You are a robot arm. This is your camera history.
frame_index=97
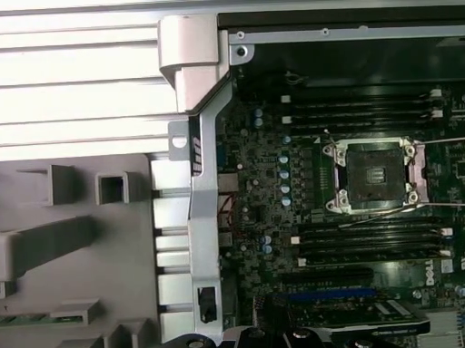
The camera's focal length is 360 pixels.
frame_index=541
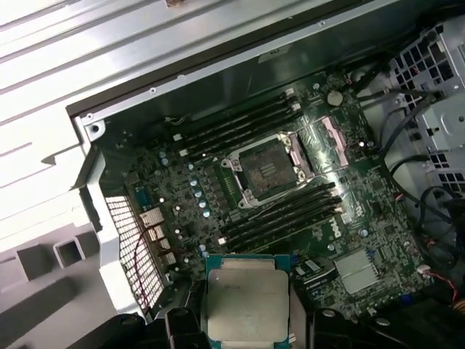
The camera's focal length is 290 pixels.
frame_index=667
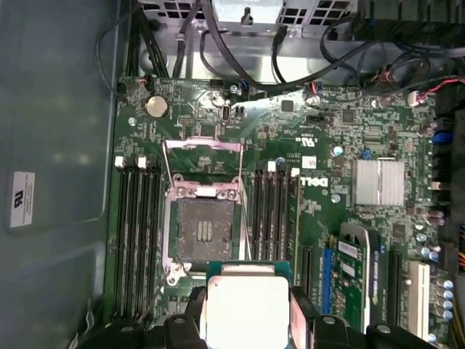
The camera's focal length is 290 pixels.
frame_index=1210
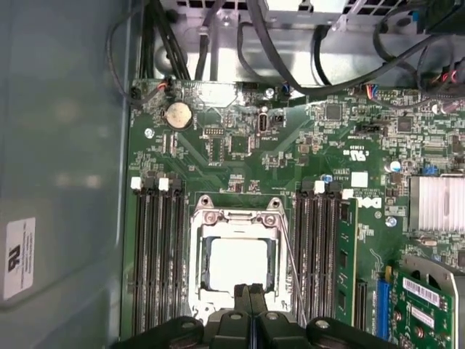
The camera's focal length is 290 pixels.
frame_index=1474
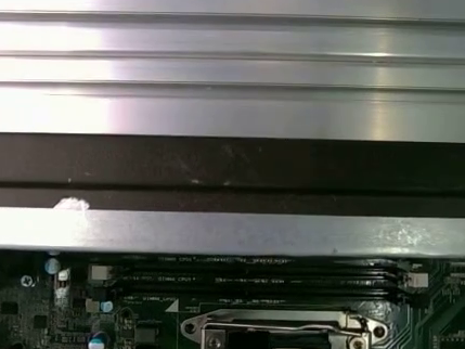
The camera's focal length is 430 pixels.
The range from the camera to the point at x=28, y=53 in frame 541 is 37.7cm.
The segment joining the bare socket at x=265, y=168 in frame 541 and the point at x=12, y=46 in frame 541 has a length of 37.1cm.
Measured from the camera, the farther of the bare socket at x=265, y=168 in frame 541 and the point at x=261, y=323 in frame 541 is the bare socket at x=265, y=168 in frame 541.
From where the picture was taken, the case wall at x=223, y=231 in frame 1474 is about 6.8cm away.
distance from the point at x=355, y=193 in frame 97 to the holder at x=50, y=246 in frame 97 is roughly 27.7cm
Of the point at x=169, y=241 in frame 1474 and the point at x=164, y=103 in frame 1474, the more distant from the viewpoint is the point at x=164, y=103 in frame 1474.
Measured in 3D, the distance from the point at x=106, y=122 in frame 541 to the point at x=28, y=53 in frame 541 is 26.9cm.
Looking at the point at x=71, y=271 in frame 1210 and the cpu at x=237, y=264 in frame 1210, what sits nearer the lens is the point at x=71, y=271 in frame 1210.
